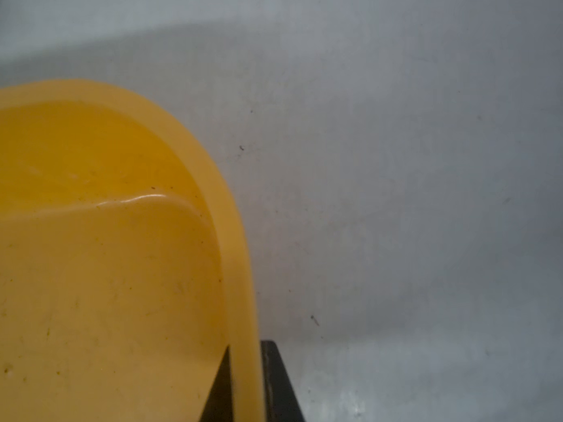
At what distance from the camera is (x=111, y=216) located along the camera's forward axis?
0.376 feet

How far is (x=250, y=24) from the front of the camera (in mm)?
124

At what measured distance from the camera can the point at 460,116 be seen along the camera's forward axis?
0.421 ft

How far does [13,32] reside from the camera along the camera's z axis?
11.7 cm

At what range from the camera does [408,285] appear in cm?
12.7

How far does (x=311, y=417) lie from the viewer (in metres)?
0.125

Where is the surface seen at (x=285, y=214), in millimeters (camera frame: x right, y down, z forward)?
(1, 1, 124)

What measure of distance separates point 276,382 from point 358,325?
0.062 m

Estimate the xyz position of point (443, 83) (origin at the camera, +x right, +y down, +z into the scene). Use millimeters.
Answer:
(71, -53, 128)

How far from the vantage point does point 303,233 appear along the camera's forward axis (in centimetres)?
12.5

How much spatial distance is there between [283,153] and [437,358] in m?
0.107

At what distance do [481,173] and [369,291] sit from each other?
0.068 m

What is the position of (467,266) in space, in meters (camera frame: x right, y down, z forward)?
(0.079, 0.022, 0.128)

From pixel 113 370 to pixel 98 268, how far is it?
0.135 feet

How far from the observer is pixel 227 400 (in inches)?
2.64

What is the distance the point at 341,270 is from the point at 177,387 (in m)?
0.084

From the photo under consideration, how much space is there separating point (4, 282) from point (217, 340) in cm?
10.1

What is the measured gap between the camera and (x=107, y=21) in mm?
120
